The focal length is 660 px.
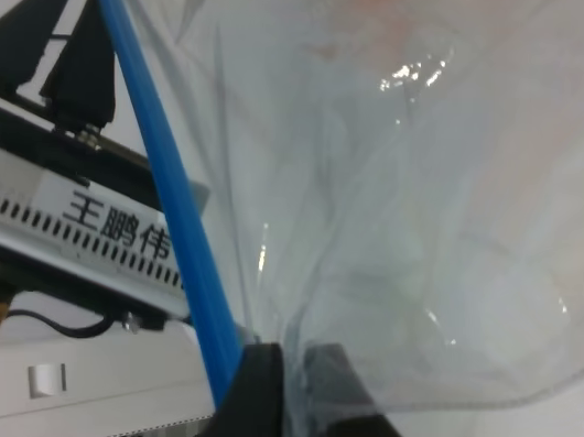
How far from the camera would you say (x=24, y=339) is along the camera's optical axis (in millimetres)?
975

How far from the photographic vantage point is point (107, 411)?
1184 millimetres

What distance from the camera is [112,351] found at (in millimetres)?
1104

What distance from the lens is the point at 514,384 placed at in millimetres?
273

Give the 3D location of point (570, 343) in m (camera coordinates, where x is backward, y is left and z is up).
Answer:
(-0.263, -0.107, -0.049)

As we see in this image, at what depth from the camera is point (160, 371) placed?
1.175 meters

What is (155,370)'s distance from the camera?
3.837 ft

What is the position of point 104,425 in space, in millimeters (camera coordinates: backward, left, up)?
(-1190, 339, -373)

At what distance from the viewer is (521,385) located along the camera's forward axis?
27.2cm

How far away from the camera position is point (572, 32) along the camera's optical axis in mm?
265

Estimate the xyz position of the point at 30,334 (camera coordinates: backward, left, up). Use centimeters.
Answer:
(-97.6, 38.8, -17.1)

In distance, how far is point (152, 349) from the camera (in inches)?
44.58
